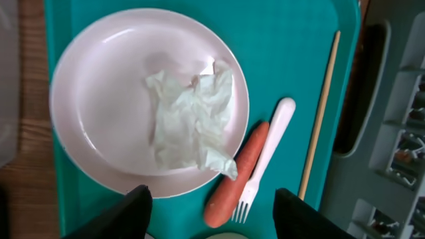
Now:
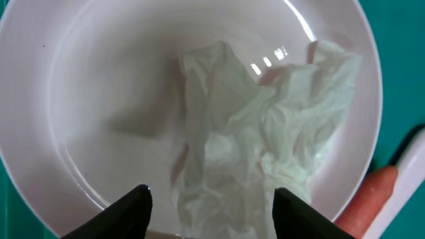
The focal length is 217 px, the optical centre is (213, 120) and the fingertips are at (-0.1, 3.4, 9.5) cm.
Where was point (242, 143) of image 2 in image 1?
[182, 116]
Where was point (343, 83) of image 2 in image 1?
[225, 81]
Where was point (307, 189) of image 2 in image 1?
[223, 138]
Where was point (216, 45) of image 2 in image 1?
[161, 69]
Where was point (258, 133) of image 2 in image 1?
[191, 110]
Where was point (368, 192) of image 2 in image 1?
[255, 136]
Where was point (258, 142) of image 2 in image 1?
[192, 115]
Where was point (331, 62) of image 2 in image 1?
[220, 72]
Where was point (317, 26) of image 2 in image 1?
[213, 54]
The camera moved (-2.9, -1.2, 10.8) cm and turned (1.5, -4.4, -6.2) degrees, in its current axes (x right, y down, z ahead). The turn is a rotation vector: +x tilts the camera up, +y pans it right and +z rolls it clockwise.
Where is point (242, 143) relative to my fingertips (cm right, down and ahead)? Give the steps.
In image 1: (182, 116)
Lens distortion: small
Corrected for the turn = (182, 116) rotated by (-1.5, 4.4, 6.2) degrees = (199, 119)
Disparity in x = 199 - 242 = -43 px
Pixels from centre = 199 - 213 = -14 px
Depth = (focal length × move right - pixels from centre × move ahead) / disparity = (217 × (-2.9) - (-14) × 10.8) / (-43) = (-629.3 - (-151.2)) / (-43) = -478.1 / (-43) = 11.1 cm
Right of the camera = (x - centre x) × depth / focal length = (242 - 213) × 11.1 / 217 = 1.5 cm
Down from the camera = (y - centre y) × depth / focal length = (143 - 120) × 11.1 / 217 = 1.2 cm
From the fingertips = (right, down, depth) - fingertips = (1.5, 1.2, 11.1) - (-0.1, 3.4, 9.5) = (1.6, -2.2, 1.6) cm
Between the fingers? no
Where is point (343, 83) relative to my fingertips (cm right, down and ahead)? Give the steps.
In image 1: (225, 81)
Lens distortion: small
Corrected for the turn = (225, 81) rotated by (-1.5, 4.4, 6.2) degrees = (246, 89)
Disparity in x = 246 - 343 = -97 px
Pixels from centre = 246 - 213 = 33 px
Depth = (focal length × move right - pixels from centre × move ahead) / disparity = (217 × (-2.9) - 33 × 10.8) / (-97) = (-629.3 - 356.4) / (-97) = -985.7 / (-97) = 10.2 cm
Right of the camera = (x - centre x) × depth / focal length = (343 - 213) × 10.2 / 217 = 6.1 cm
Down from the camera = (y - centre y) × depth / focal length = (83 - 120) × 10.2 / 217 = -1.7 cm
From the fingertips = (right, down, depth) - fingertips = (6.1, -1.7, 10.2) - (-0.1, 3.4, 9.5) = (6.2, -5.1, 0.7) cm
Between the fingers? no
